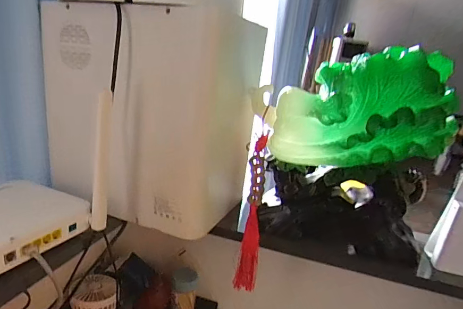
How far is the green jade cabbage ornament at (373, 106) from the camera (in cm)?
44.6
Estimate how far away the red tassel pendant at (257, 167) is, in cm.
51.4
